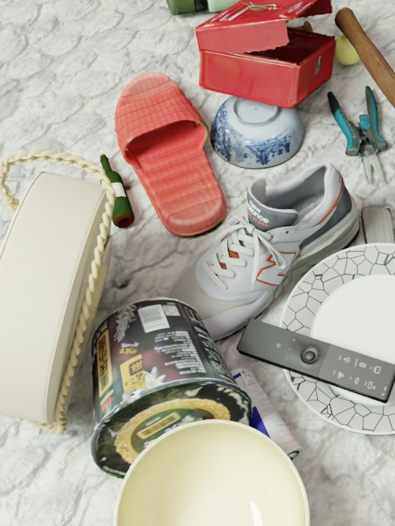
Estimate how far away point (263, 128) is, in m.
0.850
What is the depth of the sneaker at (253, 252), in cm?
72.7
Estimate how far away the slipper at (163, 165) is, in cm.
85.6
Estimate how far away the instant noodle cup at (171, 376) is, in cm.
65.2
